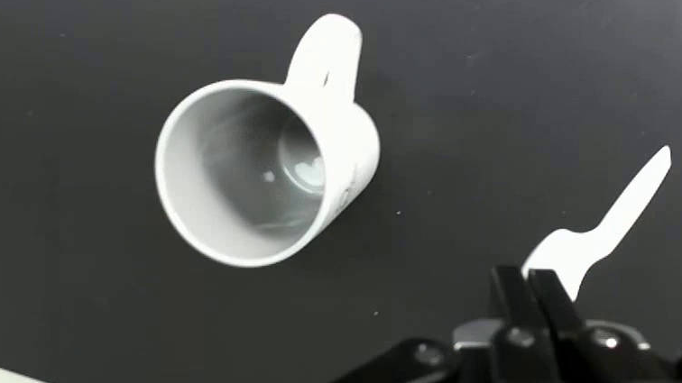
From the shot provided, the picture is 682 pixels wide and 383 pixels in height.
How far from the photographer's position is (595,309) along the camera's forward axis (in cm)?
39.3

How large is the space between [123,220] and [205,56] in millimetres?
130

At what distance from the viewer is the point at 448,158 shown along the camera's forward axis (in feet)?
1.327

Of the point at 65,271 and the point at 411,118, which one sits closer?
the point at 411,118

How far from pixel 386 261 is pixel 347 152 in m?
0.123

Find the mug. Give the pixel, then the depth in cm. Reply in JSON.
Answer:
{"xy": [350, 144], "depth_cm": 33.4}

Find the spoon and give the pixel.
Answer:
(612, 224)

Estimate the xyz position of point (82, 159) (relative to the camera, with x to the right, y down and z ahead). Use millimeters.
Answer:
(-176, -21, 479)

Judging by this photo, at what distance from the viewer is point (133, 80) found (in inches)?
18.06

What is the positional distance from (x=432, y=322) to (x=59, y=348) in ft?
0.933

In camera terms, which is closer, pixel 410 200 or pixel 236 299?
pixel 410 200

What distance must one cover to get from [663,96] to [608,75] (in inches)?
1.30

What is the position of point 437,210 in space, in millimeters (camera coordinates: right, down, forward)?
(61, 12, 411)

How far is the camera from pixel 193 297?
1.549ft

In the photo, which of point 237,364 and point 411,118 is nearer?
point 411,118

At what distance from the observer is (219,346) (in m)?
0.473

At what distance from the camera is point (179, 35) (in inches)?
17.49

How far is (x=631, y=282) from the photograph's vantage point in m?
0.383

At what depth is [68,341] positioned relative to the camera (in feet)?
1.667
